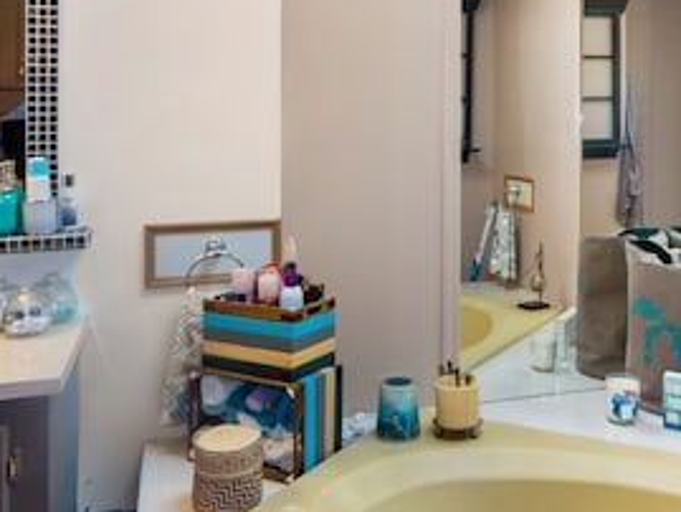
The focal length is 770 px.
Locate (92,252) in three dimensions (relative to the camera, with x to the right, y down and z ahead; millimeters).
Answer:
(-629, -14, 2073)

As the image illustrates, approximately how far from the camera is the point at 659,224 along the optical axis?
2391mm

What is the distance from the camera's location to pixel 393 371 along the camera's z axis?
231 centimetres

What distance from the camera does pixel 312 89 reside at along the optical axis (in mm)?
2191

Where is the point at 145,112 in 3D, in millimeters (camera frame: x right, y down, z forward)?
(-499, -376, 2063)

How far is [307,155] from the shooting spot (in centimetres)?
221

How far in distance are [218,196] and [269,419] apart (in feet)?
2.03

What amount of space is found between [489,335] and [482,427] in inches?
15.3

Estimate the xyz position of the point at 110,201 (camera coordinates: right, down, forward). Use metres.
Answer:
(-0.59, -0.14, 2.07)

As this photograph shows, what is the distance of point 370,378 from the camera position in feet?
7.54

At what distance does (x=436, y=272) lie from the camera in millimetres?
2306

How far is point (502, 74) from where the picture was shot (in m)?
2.30

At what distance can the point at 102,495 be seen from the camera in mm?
2106

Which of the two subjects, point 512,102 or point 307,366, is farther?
point 512,102

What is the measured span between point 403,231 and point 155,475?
0.93 metres

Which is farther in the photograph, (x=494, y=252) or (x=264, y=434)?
(x=494, y=252)

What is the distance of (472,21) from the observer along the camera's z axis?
226 centimetres

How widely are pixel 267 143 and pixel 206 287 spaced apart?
0.42 meters

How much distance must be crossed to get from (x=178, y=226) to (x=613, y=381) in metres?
1.28

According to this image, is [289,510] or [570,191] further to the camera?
[570,191]

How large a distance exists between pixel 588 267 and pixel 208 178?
1203 millimetres
